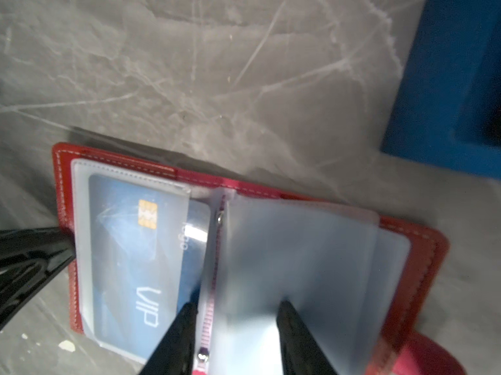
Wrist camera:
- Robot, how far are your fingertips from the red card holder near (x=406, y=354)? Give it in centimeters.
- My estimate: 7.1 cm.
